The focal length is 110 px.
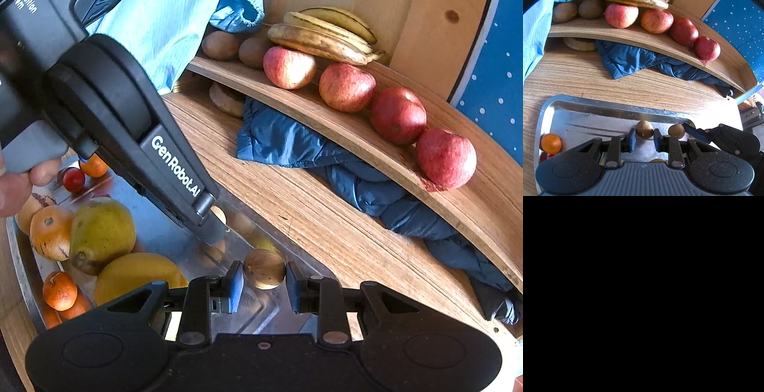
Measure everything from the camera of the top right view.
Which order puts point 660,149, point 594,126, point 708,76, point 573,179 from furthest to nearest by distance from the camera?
point 708,76, point 594,126, point 660,149, point 573,179

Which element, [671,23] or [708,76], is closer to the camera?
[671,23]

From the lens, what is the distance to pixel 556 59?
0.18m

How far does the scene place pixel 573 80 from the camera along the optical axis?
178 mm

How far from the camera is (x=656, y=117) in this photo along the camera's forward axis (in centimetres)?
19.7

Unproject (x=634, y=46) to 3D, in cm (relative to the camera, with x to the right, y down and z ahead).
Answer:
(-2.0, -11.1, 19.1)

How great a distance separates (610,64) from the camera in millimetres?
204

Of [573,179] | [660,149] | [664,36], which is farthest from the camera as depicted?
[664,36]

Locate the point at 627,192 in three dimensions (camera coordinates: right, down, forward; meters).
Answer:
(-0.008, 0.040, 0.039)

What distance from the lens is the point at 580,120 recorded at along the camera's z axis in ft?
0.51

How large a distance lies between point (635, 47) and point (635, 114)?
4.96 inches

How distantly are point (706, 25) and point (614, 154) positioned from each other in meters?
0.34

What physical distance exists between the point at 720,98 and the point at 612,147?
371 mm

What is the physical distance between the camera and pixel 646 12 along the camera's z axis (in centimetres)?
16.4

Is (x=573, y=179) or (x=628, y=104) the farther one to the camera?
(x=628, y=104)

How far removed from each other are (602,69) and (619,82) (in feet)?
0.16

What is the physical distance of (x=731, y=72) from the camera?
0.961ft

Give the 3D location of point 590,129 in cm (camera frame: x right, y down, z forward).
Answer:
(-8.6, 3.9, 15.8)

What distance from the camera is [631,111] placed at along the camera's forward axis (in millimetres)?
180

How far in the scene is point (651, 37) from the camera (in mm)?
199

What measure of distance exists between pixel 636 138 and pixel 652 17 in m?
0.22

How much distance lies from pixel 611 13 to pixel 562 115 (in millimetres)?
191

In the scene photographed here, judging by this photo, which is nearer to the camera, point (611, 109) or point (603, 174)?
point (603, 174)
